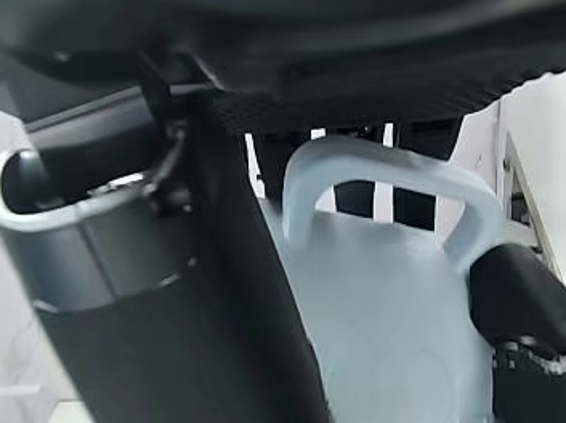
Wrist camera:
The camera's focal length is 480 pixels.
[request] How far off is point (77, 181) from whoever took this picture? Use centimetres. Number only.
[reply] 6.6
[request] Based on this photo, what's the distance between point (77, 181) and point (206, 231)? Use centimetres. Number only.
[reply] 1.8
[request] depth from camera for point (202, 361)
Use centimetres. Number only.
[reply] 6.7
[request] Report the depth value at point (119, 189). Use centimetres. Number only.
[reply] 6.1
